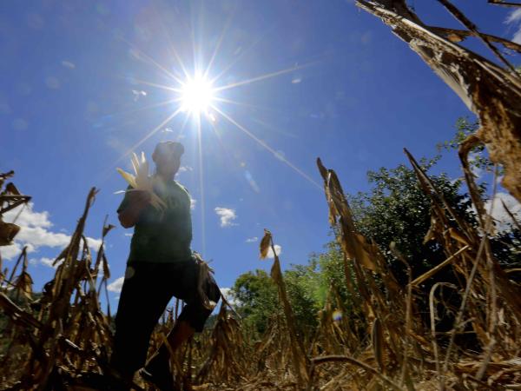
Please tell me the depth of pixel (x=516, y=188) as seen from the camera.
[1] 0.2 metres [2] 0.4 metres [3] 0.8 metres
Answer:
3
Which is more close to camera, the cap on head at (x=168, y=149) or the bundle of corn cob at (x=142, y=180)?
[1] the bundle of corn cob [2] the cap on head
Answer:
1
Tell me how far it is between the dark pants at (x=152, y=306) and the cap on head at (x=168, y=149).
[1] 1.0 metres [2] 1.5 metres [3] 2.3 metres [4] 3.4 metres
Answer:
1
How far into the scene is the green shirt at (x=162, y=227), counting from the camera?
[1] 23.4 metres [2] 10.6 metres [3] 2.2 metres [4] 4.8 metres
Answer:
3
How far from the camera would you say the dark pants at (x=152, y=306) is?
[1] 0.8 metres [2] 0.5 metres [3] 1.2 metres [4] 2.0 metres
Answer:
4
